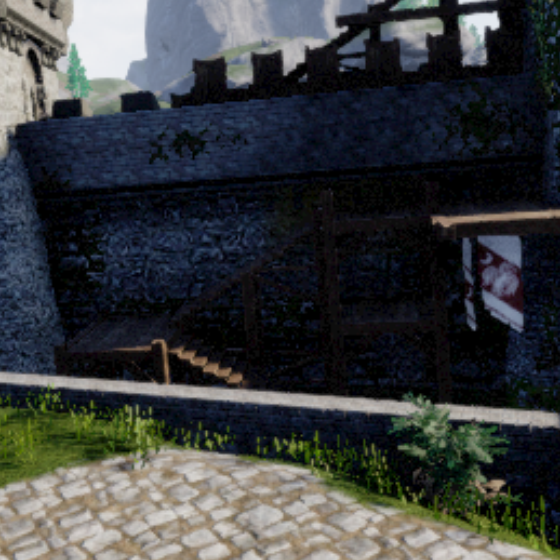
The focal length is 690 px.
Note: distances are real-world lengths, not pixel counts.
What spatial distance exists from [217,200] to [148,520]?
55.1ft

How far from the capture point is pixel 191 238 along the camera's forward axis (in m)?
24.6

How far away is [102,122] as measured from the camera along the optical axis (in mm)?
23383

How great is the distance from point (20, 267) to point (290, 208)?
30.8ft

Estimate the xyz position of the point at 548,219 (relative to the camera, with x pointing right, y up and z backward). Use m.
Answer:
(6.73, 1.69, -18.11)

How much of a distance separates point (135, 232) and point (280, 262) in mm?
5337

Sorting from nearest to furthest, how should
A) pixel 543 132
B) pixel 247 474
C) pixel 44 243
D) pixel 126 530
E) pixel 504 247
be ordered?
1. pixel 126 530
2. pixel 247 474
3. pixel 504 247
4. pixel 543 132
5. pixel 44 243

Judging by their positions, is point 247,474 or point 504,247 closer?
point 247,474

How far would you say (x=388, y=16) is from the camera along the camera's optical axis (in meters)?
23.1

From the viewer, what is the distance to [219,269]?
81.2 ft

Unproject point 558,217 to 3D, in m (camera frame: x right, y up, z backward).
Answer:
(6.97, 1.74, -18.04)

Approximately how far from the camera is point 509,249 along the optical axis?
1885 cm

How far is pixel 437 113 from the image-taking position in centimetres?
2254

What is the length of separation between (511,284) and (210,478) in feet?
40.4

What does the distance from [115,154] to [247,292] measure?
711 centimetres

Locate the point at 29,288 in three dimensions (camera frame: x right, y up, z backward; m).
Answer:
(-8.50, -0.16, -22.86)

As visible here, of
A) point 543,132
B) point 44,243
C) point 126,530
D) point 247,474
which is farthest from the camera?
point 44,243

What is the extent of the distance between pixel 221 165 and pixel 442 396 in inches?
399

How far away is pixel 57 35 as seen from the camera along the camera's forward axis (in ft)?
96.0

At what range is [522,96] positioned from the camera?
2225 centimetres

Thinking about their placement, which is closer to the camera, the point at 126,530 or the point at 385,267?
the point at 126,530

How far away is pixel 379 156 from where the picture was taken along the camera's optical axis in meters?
23.0
